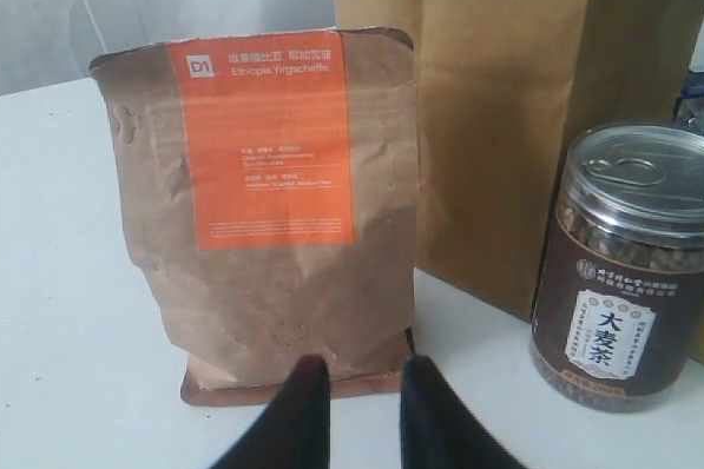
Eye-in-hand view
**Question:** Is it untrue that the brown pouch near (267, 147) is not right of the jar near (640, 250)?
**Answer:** no

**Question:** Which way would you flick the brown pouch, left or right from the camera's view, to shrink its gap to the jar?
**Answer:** right

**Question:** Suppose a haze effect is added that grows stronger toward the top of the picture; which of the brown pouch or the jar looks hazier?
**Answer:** the brown pouch

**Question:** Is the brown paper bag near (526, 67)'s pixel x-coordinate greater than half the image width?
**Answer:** yes

